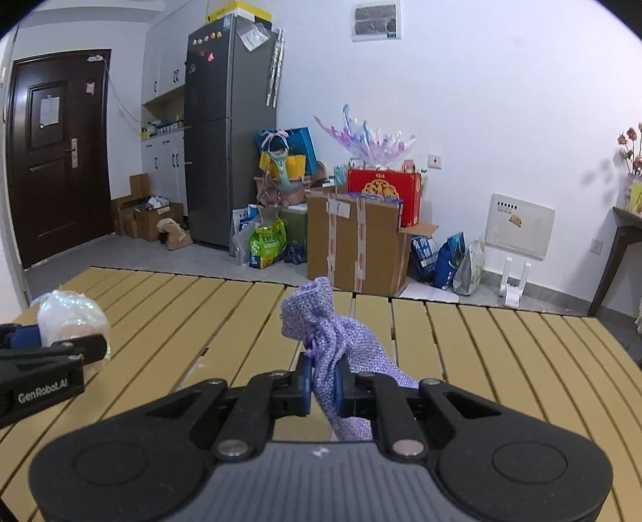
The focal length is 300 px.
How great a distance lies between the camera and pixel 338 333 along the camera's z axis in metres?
0.137

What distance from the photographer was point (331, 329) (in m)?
0.138

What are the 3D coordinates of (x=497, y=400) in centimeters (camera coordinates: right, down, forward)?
(19.9, 12.5, 28.1)

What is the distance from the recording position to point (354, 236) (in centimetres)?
147.7

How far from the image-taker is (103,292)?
1.585 ft

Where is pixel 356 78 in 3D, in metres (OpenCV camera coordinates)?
(0.235, -1.450, 1.668)

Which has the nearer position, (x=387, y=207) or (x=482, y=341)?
(x=482, y=341)

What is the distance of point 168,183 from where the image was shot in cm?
260.3

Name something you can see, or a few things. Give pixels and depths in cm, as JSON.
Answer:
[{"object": "purple knitted pouch", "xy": [333, 341], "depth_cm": 13.2}]

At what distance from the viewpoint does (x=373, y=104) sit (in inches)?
67.03

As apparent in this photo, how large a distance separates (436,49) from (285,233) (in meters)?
1.641

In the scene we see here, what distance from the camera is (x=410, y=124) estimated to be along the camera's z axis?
1.645 meters

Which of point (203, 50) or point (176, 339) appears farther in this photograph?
point (203, 50)

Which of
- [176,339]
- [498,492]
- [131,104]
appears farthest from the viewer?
[131,104]

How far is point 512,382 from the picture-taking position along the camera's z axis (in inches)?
11.95

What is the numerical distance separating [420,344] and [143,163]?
3.543m

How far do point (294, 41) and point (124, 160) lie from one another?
7.200 feet

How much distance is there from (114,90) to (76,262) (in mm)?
1899
